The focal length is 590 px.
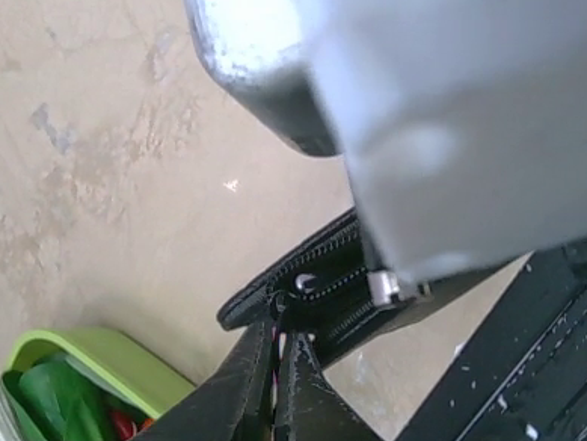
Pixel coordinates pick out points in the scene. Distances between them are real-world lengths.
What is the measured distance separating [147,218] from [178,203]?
1.66 inches

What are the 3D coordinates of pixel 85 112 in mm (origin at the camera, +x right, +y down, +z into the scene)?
(-198, -102, 567)

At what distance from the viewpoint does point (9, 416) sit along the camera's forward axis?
53.9 centimetres

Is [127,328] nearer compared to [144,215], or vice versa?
[144,215]

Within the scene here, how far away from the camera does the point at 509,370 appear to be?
427 millimetres

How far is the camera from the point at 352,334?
0.15m

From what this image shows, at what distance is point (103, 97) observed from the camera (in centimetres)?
55.4

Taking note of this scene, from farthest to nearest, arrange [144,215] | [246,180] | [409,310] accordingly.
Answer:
1. [144,215]
2. [246,180]
3. [409,310]

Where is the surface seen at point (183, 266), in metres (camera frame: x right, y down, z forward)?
(-0.102, 0.043, 0.550)

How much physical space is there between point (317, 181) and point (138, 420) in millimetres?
287

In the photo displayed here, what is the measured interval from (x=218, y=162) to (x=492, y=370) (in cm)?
27.9

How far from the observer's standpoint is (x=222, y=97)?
0.49m

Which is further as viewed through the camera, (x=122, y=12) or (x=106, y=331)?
(x=106, y=331)

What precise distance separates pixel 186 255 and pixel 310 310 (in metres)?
0.41

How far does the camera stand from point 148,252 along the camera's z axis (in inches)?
22.33

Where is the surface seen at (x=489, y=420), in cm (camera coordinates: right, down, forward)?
(15.0, 15.3, 43.9)

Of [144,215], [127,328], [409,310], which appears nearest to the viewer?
[409,310]

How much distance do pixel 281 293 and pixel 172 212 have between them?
0.41m

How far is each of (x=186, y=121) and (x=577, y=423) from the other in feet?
1.28

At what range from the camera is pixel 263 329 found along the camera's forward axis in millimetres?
132

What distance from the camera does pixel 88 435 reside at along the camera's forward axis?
0.52 m

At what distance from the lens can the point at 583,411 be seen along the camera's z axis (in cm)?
40.3

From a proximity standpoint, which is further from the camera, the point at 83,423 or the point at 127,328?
the point at 127,328
